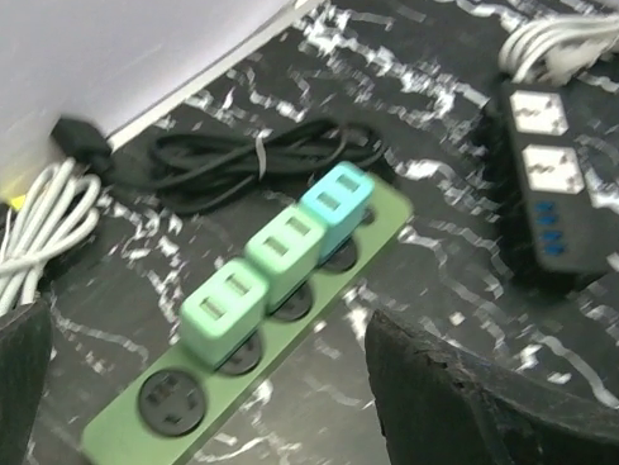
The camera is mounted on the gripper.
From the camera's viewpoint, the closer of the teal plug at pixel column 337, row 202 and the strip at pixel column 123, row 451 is the strip.
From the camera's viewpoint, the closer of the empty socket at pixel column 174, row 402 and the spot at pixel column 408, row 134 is the empty socket at pixel column 174, row 402.
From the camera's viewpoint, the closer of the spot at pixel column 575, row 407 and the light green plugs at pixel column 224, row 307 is the spot at pixel column 575, row 407.
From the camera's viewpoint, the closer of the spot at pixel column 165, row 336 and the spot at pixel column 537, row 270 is the spot at pixel column 165, row 336.
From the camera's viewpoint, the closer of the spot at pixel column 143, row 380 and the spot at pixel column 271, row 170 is the spot at pixel column 143, row 380.
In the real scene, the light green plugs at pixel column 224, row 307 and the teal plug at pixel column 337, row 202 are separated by 9 centimetres, point to point.
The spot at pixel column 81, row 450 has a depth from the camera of 27 centimetres.
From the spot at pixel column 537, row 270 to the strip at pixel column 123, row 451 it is 28 centimetres.
